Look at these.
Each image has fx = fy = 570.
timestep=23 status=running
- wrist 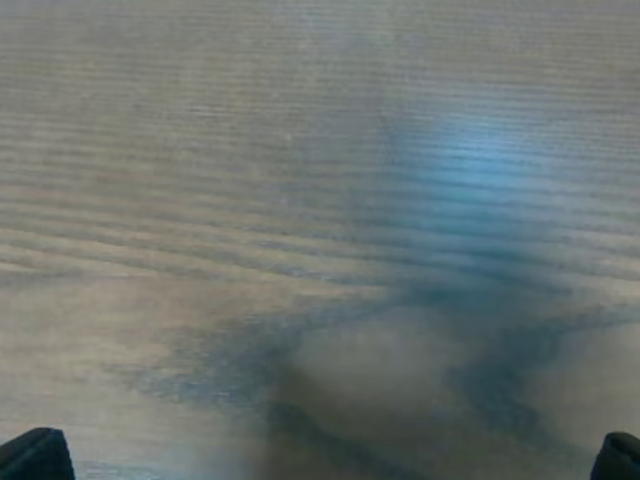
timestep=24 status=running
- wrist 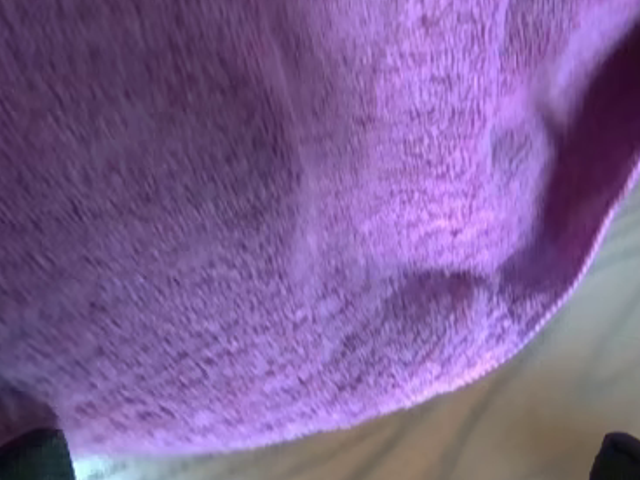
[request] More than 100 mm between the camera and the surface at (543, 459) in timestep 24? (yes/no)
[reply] yes
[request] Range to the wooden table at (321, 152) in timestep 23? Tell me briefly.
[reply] Depth: 237 mm.
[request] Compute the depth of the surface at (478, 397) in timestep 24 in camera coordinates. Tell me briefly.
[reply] Roughly 211 mm from the viewpoint.
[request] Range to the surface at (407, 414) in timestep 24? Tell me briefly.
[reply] Looks like 189 mm.
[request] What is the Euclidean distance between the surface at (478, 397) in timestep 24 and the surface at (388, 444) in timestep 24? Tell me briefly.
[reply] Approximately 46 mm.
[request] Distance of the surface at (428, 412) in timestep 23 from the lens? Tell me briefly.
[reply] Roughly 189 mm from the viewpoint.
